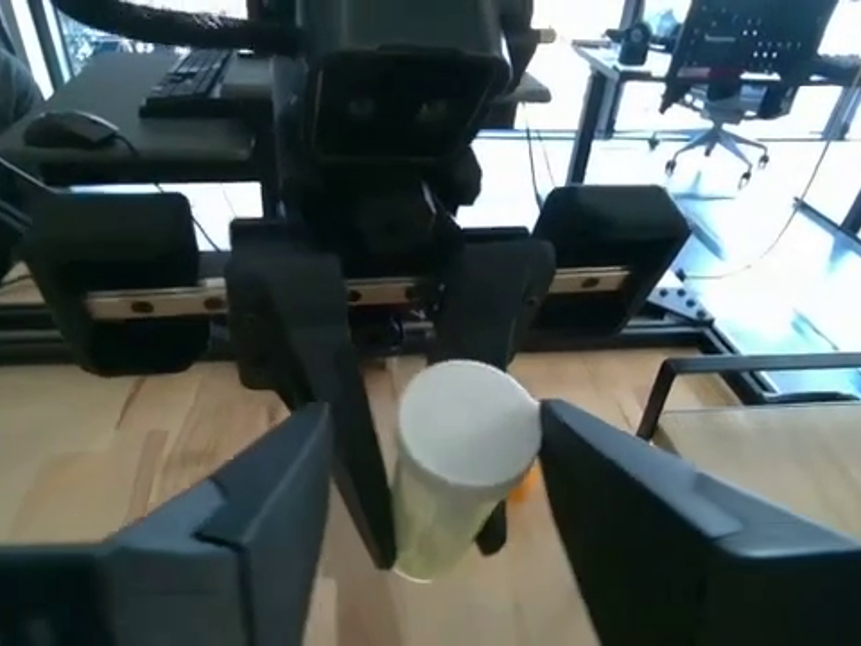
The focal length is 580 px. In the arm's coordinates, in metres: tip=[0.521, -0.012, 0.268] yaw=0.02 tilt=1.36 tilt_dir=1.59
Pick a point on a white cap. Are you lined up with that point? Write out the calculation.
White cap: pixel (467, 427)
Spot straight below the gripper: (444, 423)
Gap right in the picture ≈ 0.004 m
Gap up in the picture ≈ -0.005 m
Picture right, in the arm's axes = (cos(yaw), sin(yaw)) = (cos(0.02), sin(0.02)) = (1.000, 0.020)
Picture up, in the arm's axes = (-sin(yaw), cos(yaw)) = (-0.020, 1.000)
Move = gap right × picture right + gap up × picture up = 0.004 × (1.000, 0.020) + (-0.005) × (-0.020, 1.000) = (0.004, -0.005) m
Goal = tip + move = (0.521, -0.012) + (0.004, -0.005) = (0.525, -0.017) m
Length of the move = √(0.004² + (-0.005)²) = 0.006 m
Lined up (within 0.02 m)? 0.006 < 0.02, so yes
